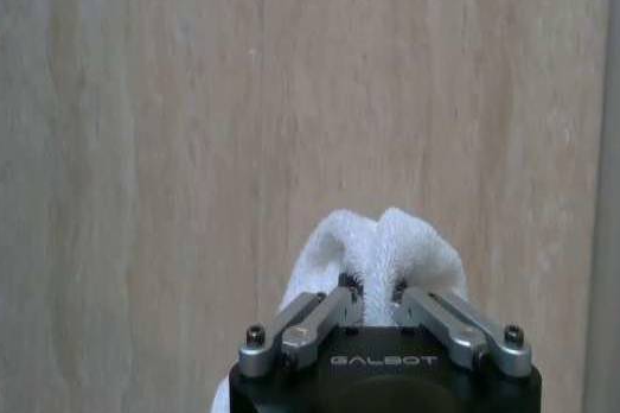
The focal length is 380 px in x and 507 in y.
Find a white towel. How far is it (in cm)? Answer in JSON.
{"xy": [396, 248], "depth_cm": 18.1}
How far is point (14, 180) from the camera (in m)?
0.290
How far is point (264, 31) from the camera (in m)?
0.283
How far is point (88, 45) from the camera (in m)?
0.285
